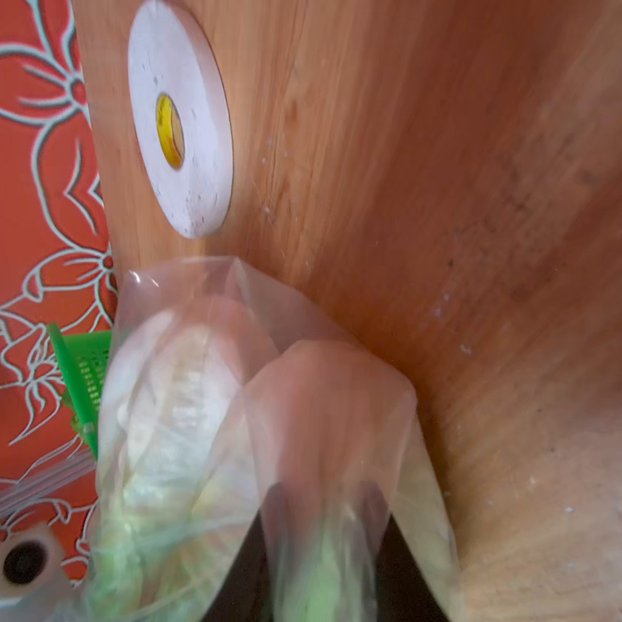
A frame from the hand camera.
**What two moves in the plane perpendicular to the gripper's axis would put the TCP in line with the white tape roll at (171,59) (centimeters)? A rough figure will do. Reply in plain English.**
The in-plane displacement from the gripper axis to the white tape roll at (171,59) amounts to 9 centimeters left and 11 centimeters up.

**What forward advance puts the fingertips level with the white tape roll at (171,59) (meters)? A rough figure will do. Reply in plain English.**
In the pointing direction, the distance still to close between the jaws and the white tape roll at (171,59) is 0.16 meters.

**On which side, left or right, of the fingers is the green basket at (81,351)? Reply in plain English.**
In the photo, the green basket at (81,351) is found to the left of the gripper.

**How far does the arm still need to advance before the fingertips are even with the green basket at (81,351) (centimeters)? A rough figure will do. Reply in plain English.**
Depth-wise, along the approach, the green basket at (81,351) lies in front of the fingers by 26 centimeters.

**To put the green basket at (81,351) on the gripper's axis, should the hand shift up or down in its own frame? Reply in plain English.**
In the gripper's frame, the vertical direction toward the green basket at (81,351) is down.

